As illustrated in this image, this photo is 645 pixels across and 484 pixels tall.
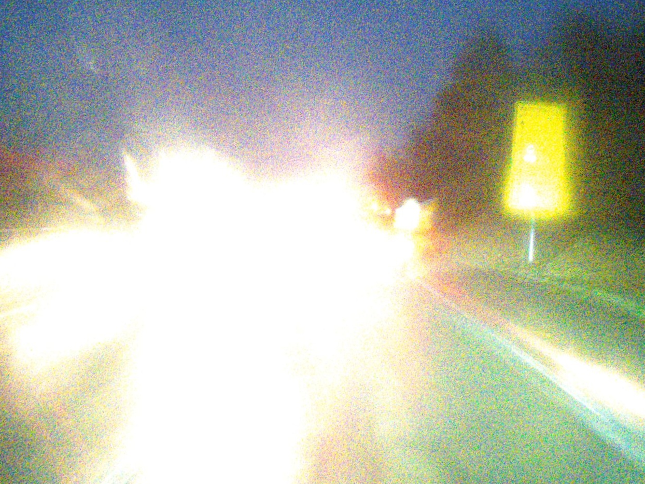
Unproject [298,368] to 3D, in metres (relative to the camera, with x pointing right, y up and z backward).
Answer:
(-0.25, -1.29, -8.99)

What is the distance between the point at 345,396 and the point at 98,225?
74648 mm

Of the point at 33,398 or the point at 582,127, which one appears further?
the point at 582,127

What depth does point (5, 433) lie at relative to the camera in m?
6.40

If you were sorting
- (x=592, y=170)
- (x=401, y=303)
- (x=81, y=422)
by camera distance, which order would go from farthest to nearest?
(x=592, y=170) > (x=401, y=303) > (x=81, y=422)

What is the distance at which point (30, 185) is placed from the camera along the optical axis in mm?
31472

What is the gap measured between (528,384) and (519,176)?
69.1ft

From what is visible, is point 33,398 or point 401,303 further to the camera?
point 401,303

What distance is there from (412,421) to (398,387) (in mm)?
1278

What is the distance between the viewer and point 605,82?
2790 cm

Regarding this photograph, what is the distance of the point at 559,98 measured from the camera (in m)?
28.1

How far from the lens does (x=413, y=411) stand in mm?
6943

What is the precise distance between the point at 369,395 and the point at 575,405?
1835 mm

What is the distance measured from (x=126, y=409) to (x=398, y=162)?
5741cm

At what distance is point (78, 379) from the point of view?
8421 mm

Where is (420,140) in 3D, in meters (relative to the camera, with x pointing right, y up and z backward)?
(7.43, 7.35, -63.17)

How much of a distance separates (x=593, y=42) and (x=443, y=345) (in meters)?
20.0

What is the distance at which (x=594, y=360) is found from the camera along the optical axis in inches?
349

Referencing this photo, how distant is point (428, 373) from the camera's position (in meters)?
8.68

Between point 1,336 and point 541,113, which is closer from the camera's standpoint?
point 1,336

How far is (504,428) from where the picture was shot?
255 inches

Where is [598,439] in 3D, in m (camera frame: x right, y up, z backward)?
(2.18, -1.48, -6.53)

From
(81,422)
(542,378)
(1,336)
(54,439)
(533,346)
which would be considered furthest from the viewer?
(1,336)
